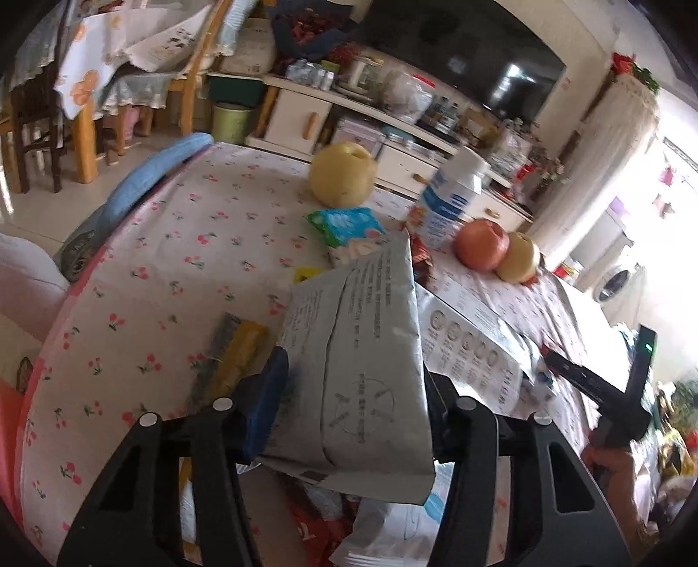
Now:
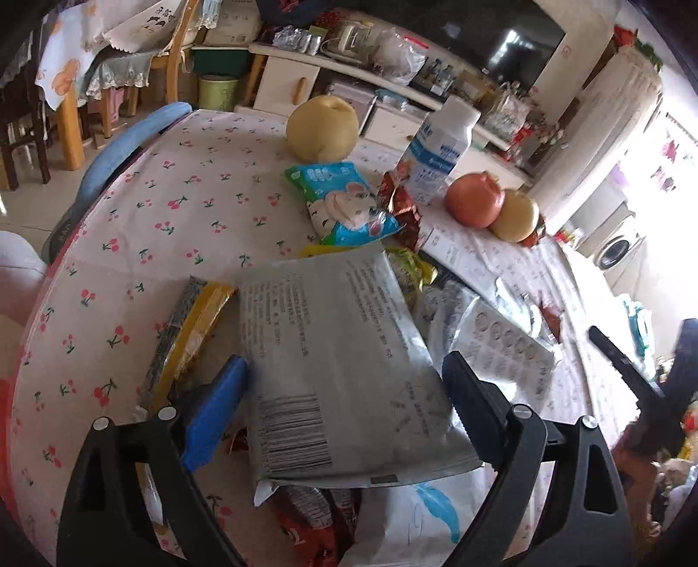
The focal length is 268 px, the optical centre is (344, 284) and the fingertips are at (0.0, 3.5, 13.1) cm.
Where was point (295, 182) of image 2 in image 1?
[318, 227]
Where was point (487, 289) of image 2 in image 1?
[492, 329]
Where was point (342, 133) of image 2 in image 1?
[362, 180]
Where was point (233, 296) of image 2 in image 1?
[265, 335]
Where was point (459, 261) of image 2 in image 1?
[467, 304]
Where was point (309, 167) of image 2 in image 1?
[330, 212]
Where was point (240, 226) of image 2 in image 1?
[268, 267]
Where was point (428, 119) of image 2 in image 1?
[440, 168]
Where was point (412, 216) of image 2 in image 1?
[424, 263]
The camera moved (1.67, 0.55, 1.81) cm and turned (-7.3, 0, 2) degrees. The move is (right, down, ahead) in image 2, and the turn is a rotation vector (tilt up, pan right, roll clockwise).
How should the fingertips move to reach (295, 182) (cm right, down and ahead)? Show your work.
In image 1: (318, 227)
Lens distortion: too large to triangulate
Estimated depth ≈ 23.0 cm
Right of the camera ≈ -4.5 cm
Down from the camera ≈ -9.4 cm
Offset = (right, down, depth) - fingertips = (-4.5, -9.4, 23.0) - (0.0, 3.5, 13.1) = (-4.5, -12.9, 9.9) cm
Would closing now pinch that exact spot? no
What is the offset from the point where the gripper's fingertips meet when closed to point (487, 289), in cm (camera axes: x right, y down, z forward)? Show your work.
In image 1: (492, 329)
Lens distortion: too large to triangulate
Estimated depth ≈ 20.1 cm
Right of the camera ≈ 11.9 cm
Down from the camera ≈ 0.4 cm
Offset = (right, down, depth) - fingertips = (11.9, 0.4, 20.1) - (0.0, 3.5, 13.1) = (11.9, -3.1, 7.0) cm
Would closing now pinch that exact spot? no
